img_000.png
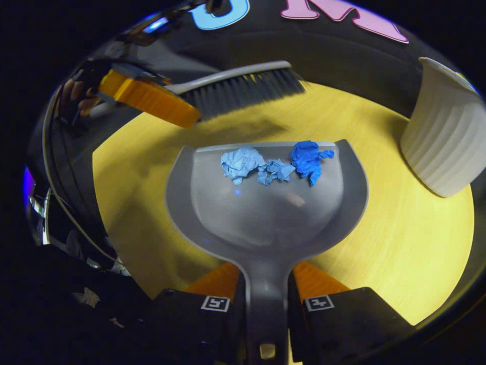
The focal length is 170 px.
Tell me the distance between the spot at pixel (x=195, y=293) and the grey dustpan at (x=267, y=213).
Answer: 0.114 m
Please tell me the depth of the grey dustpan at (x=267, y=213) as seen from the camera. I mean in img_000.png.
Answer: 0.166 m
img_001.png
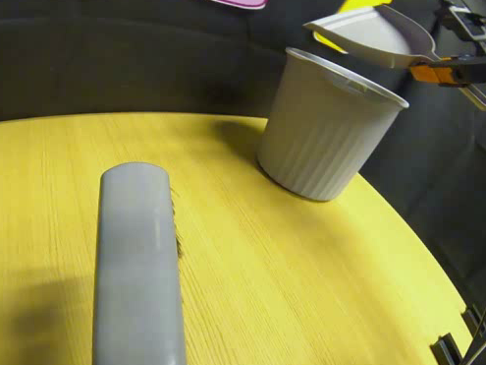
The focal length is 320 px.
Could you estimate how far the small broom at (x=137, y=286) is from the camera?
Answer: 0.106 m
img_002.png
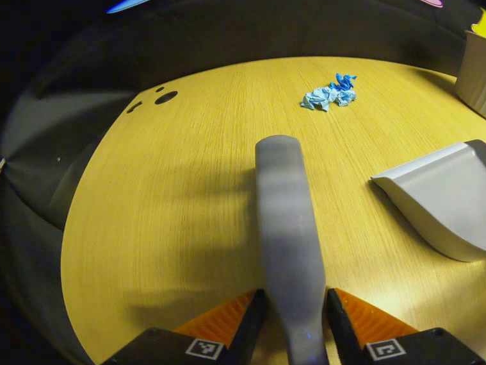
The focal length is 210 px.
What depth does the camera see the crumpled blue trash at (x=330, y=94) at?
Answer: 0.247 m
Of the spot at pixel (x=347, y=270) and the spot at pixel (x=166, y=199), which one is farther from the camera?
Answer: The spot at pixel (x=166, y=199)
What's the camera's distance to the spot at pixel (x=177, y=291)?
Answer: 0.148 m
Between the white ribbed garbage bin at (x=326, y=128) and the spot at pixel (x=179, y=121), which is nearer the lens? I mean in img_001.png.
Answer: The white ribbed garbage bin at (x=326, y=128)
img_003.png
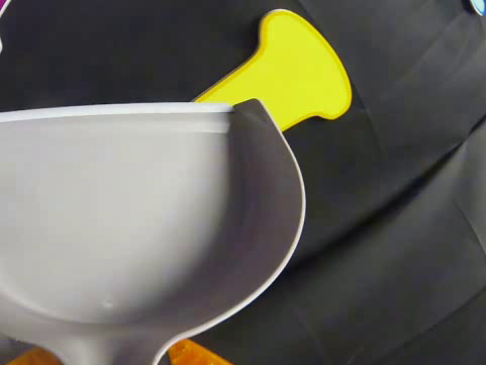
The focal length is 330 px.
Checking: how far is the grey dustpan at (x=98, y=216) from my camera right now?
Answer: 0.150 m
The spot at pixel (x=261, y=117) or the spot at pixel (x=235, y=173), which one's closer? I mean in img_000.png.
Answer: The spot at pixel (x=235, y=173)
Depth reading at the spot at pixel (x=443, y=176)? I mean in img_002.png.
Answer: 0.143 m
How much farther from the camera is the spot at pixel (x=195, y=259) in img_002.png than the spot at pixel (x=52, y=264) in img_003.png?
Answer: 0.029 m
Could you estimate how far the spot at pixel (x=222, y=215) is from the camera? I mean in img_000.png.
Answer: 0.171 m
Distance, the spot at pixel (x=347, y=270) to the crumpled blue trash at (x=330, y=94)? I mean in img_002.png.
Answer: 0.256 m
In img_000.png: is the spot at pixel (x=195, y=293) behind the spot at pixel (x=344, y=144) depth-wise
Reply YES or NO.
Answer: NO
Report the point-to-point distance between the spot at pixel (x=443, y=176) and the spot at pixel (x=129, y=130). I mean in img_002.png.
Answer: 0.488 m
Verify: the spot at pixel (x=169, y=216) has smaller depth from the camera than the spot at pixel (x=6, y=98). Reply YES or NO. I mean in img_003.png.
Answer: YES
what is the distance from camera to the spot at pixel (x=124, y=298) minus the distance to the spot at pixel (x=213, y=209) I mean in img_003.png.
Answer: -0.034 m
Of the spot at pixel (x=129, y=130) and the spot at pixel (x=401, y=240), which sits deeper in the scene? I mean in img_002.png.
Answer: The spot at pixel (x=129, y=130)
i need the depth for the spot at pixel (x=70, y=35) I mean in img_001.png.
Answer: 0.418 m
